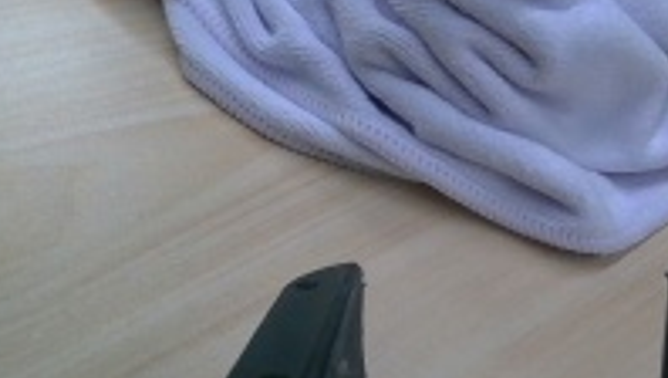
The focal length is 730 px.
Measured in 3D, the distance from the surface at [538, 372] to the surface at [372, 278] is 51 mm.
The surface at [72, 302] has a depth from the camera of 175 mm.
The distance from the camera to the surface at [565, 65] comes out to 209 mm.
